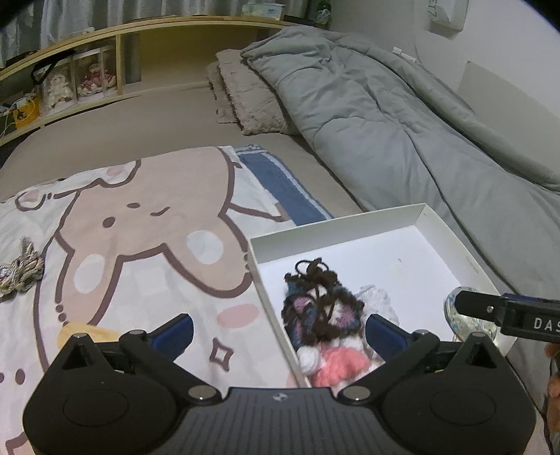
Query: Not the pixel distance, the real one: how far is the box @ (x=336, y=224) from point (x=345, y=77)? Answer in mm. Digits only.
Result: 501
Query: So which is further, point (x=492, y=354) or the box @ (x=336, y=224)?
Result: box @ (x=336, y=224)
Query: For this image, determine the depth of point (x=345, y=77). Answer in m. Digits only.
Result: 0.562
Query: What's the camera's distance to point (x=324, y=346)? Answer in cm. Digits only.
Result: 23.1
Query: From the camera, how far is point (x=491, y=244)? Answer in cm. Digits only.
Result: 30.9
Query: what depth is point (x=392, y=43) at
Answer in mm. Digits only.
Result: 754
